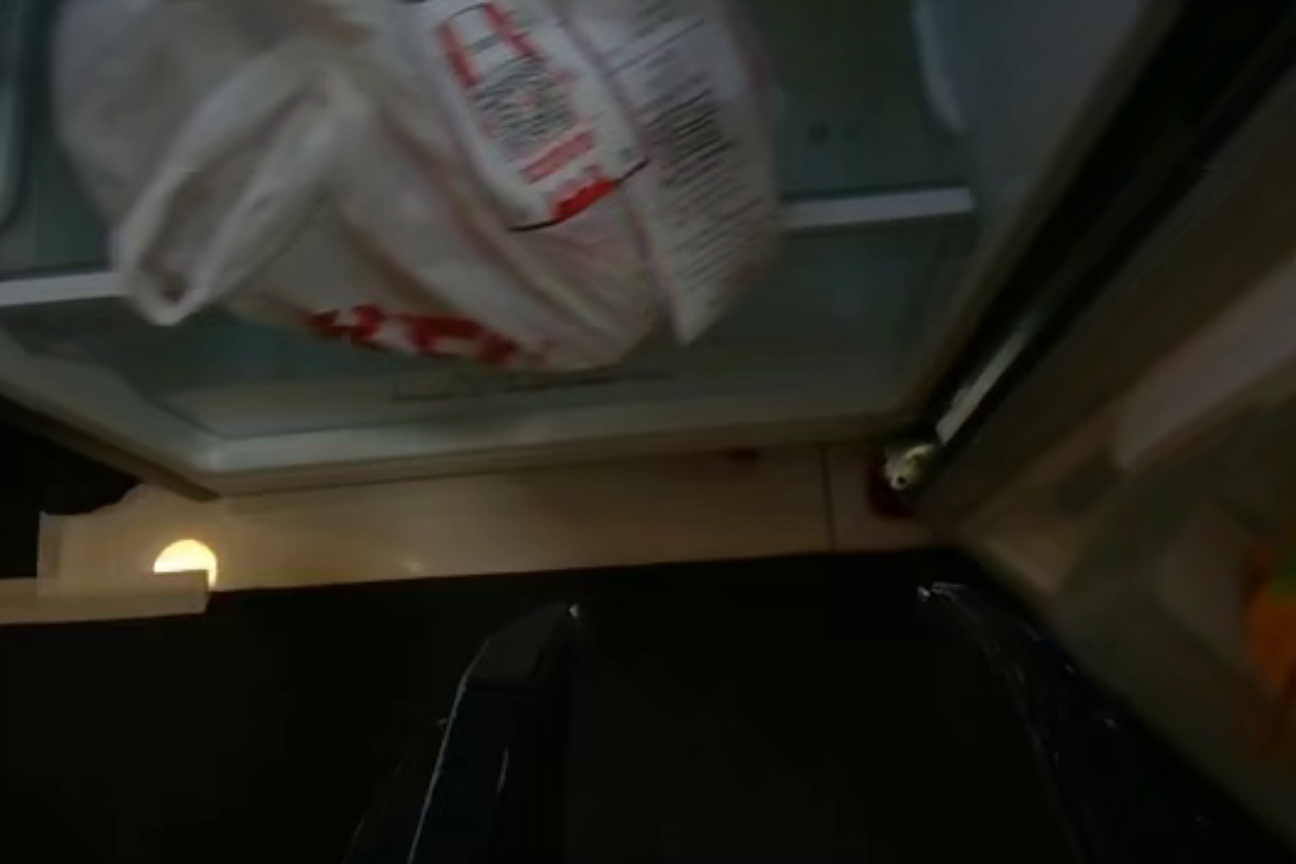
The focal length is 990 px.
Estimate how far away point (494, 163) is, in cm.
30.3
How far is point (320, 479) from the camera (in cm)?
70.9
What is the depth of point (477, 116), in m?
0.301
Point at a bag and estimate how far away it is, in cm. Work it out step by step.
Location: (423, 101)
Opposite edges: (55, 114), (769, 114)
Apparent span = 769 − 55 = 714 px
Real span ≈ 22.7 cm
Distance = focal length × real span / apparent span = 990 × 22.7 / 714 = 31.5 cm
